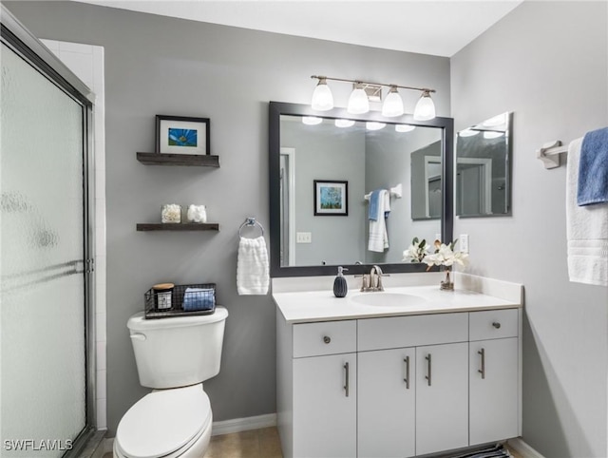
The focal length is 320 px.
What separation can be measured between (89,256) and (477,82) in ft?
7.99

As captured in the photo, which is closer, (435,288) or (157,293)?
(157,293)

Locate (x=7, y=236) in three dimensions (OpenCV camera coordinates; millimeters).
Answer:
(-1025, 25, 1107)

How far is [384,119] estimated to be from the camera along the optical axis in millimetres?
2070

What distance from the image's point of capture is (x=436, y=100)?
2189 mm

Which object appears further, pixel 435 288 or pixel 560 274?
pixel 435 288

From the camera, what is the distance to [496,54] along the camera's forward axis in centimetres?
184

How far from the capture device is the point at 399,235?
2.12 m

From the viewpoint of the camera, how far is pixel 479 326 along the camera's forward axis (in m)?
1.62

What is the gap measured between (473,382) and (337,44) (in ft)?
6.83

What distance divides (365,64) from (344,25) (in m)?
0.28

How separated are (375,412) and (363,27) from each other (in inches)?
81.8

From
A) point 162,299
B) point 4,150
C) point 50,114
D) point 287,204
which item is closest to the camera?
point 4,150

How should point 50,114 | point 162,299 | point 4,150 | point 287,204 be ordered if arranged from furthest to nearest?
point 287,204
point 162,299
point 50,114
point 4,150

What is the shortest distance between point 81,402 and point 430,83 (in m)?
2.76

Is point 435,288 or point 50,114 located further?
point 435,288

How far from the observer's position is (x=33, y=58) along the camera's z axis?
1.20 metres

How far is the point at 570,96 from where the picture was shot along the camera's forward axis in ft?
4.68

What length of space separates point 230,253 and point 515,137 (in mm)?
1691

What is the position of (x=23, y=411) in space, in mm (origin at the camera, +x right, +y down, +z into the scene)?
(-1034, 674, 1182)

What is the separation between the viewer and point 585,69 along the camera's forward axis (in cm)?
136

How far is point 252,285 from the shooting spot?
1.77 meters

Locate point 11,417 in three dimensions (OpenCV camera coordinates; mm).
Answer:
(-1024, 661, 1124)
